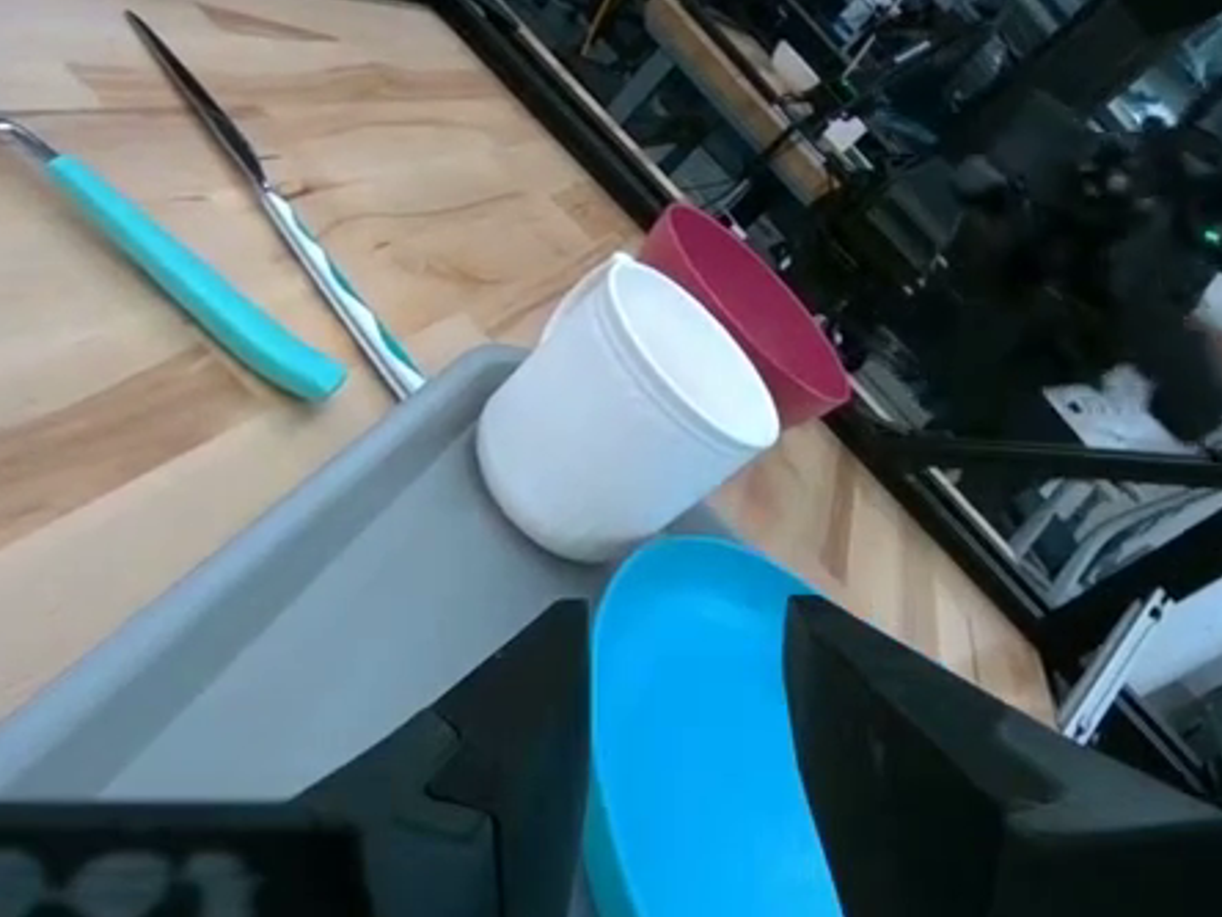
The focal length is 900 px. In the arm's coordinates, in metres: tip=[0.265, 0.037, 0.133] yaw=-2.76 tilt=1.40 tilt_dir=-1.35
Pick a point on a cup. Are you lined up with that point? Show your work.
Cup: at (631, 414)
Where the gripper would land if lowered vertically: below the image
Offset right in the image ≈ 0.042 m
Offset up in the image ≈ 0.176 m
Image right, in the arm's axes = (cos(yaw), sin(yaw)) = (cos(-2.76), sin(-2.76)) = (-0.928, -0.372)
Image up, in the arm's axes = (-sin(yaw), cos(yaw)) = (0.372, -0.928)
Move = offset right × image right + offset up × image up = 0.042 × (-0.928, -0.372) + 0.176 × (0.372, -0.928) = (0.026, -0.179) m
Goal = tip + move = (0.265, 0.037) + (0.026, -0.179) = (0.291, -0.142) m
Distance to move = √(0.026² + (-0.179)²) = 0.181 m
Lined up (within 0.02 m)? 0.181 ≥ 0.02, so no
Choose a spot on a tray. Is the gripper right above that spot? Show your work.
Tray: at (339, 615)
Where the gripper would land if lowered vertically: below the image
Offset right in the image ≈ -0.001 m
Offset up in the image ≈ 0.111 m
Image right, in the arm's axes = (cos(yaw), sin(yaw)) = (cos(-2.76), sin(-2.76)) = (-0.928, -0.372)
Image up, in the arm's axes = (-sin(yaw), cos(yaw)) = (0.372, -0.928)
Move = offset right × image right + offset up × image up = -0.001 × (-0.928, -0.372) + 0.111 × (0.372, -0.928) = (0.042, -0.103) m
Goal = tip + move = (0.265, 0.037) + (0.042, -0.103) = (0.307, -0.066) m
Distance to move = √(0.042² + (-0.103)²) = 0.111 m
Lined up (within 0.02 m)? 0.111 ≥ 0.02, so no
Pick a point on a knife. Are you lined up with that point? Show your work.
Knife: at (386, 359)
Where the gripper would land if lowered vertically: below the image
Offset right in the image ≈ -0.024 m
Offset up in the image ≈ 0.228 m
Image right, in the arm's axes = (cos(yaw), sin(yaw)) = (cos(-2.76), sin(-2.76)) = (-0.928, -0.372)
Image up, in the arm's axes = (-sin(yaw), cos(yaw)) = (0.372, -0.928)
Move = offset right × image right + offset up × image up = -0.024 × (-0.928, -0.372) + 0.228 × (0.372, -0.928) = (0.107, -0.203) m
Goal = tip + move = (0.265, 0.037) + (0.107, -0.203) = (0.372, -0.166) m
Distance to move = √(0.107² + (-0.203)²) = 0.229 m
Lined up (within 0.02 m)? 0.229 ≥ 0.02, so no
